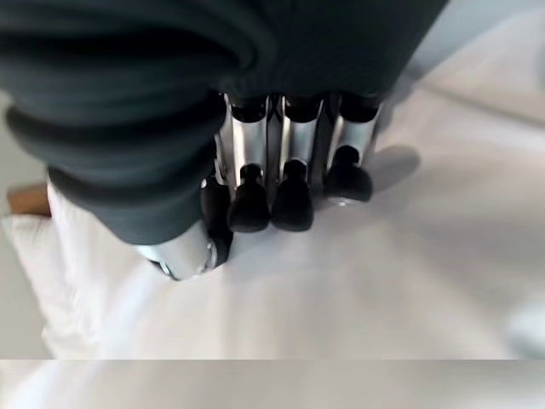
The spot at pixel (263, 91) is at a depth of 3 in.
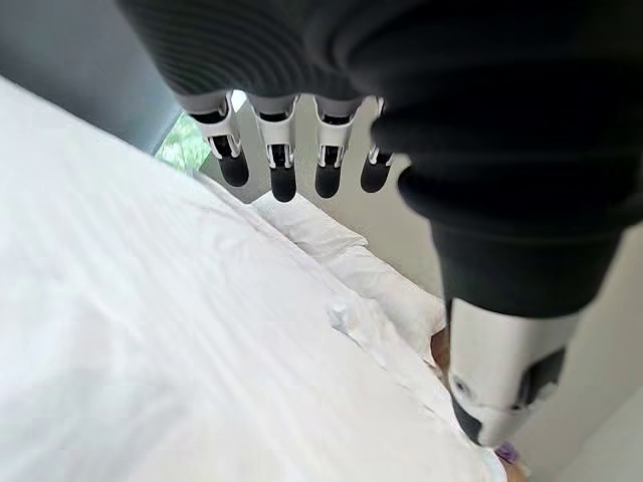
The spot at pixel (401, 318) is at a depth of 47 in.
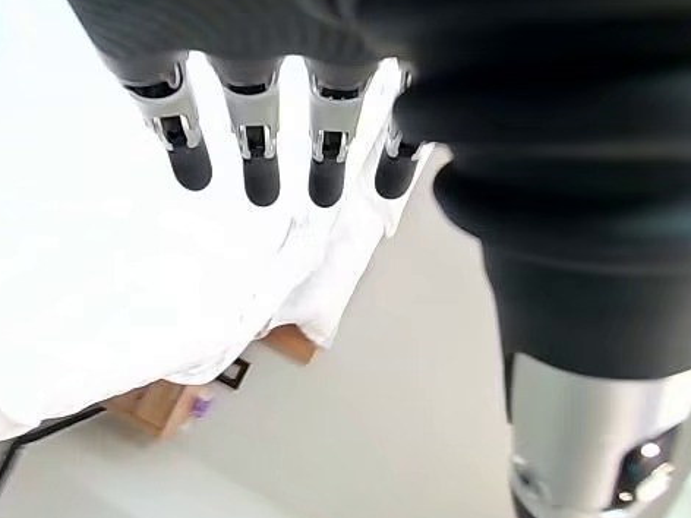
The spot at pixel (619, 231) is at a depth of 2 in.
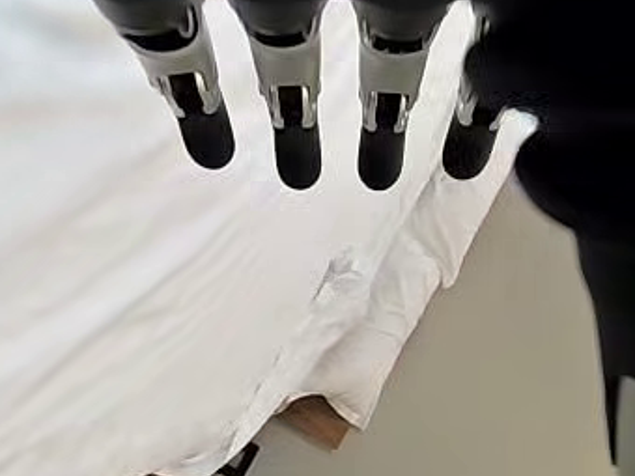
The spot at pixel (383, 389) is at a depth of 62 in.
